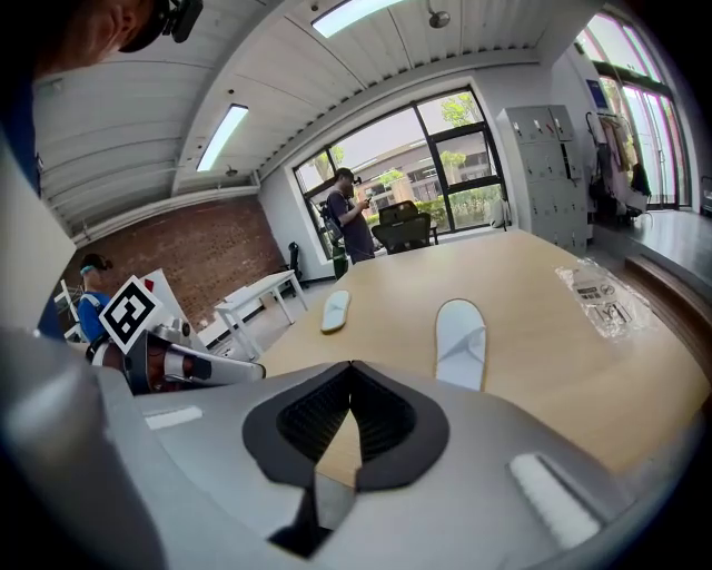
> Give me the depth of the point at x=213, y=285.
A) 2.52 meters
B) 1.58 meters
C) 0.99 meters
A) 2.52 meters
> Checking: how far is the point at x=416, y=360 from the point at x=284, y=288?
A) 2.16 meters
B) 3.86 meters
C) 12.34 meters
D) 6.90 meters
B) 3.86 meters
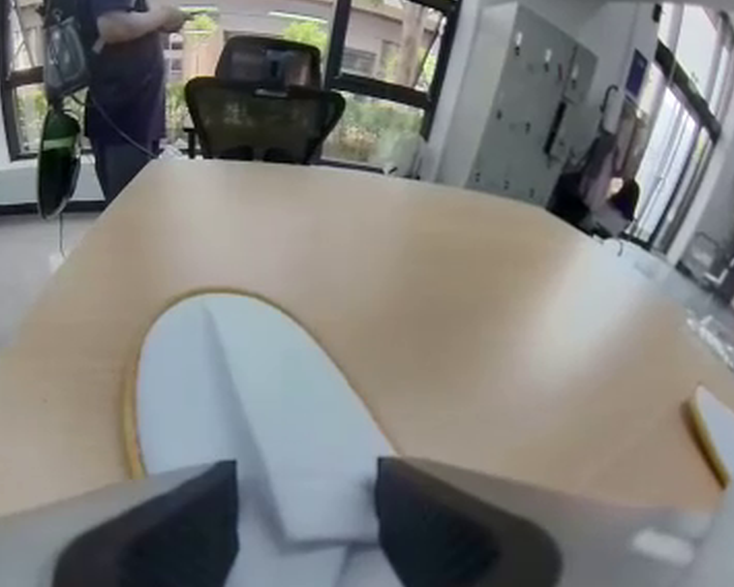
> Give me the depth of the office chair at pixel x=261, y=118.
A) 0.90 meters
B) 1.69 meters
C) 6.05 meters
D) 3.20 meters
A) 0.90 meters
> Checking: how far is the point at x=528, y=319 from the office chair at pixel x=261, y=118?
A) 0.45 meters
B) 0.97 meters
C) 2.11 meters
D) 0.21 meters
B) 0.97 meters
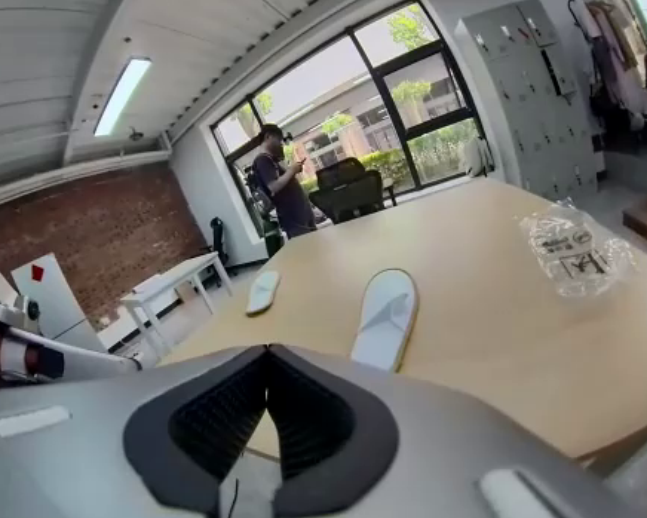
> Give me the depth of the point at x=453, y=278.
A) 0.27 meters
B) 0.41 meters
B) 0.41 meters
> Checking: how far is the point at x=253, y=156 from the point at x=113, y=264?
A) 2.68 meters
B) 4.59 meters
A) 2.68 meters
